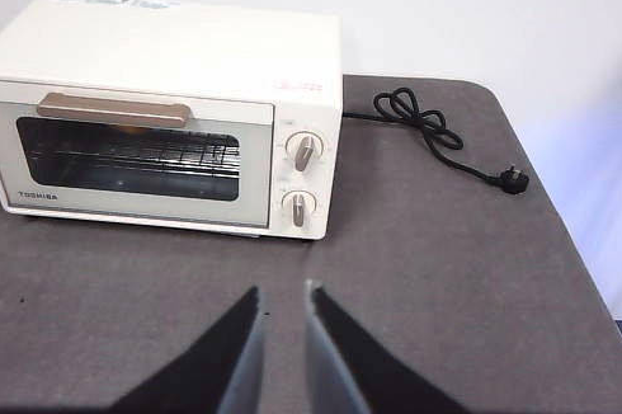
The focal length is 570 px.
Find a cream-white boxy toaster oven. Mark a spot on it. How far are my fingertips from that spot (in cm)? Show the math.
Where the fingertips would meet: pixel (291, 299), depth: about 13.4 cm
Cream-white boxy toaster oven: pixel (136, 111), depth: about 52.9 cm
Ahead = object depth - fingertip depth = 52.9 - 13.4 = 39.5 cm
Right of the fingertips: about -14.3 cm
Down from the fingertips: about -9.8 cm
Distance = sqrt(ahead^2 + right^2 + down^2) = sqrt(39.5^2 + (-14.3)^2 + (-9.8)^2) = 43.1 cm
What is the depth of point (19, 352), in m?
0.535
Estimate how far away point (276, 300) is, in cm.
61.3
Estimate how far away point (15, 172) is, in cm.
60.9
